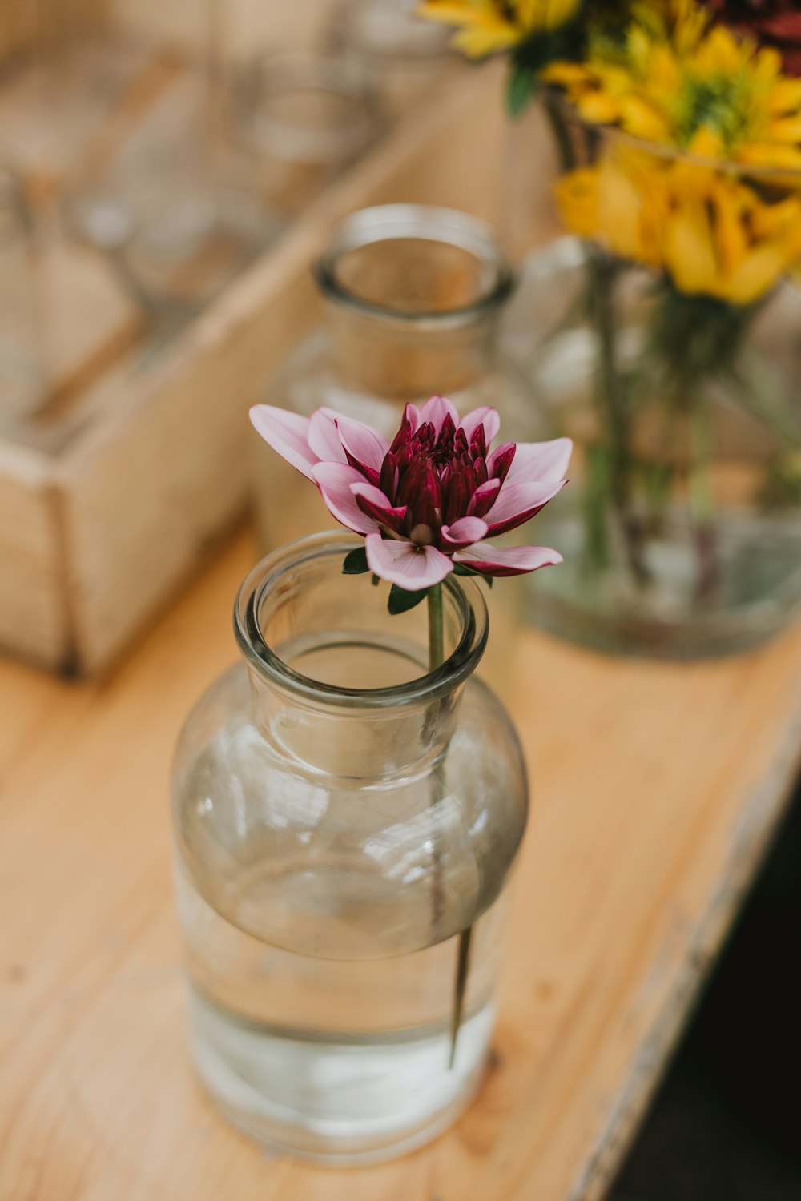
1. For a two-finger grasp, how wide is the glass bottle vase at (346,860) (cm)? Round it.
7 cm
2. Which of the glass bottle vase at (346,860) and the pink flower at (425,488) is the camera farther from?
the glass bottle vase
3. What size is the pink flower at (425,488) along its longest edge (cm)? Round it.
6 cm
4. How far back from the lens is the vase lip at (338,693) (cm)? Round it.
39 cm
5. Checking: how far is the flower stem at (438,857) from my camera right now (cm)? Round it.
43 cm
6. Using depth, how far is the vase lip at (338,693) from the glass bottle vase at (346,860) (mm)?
52 mm
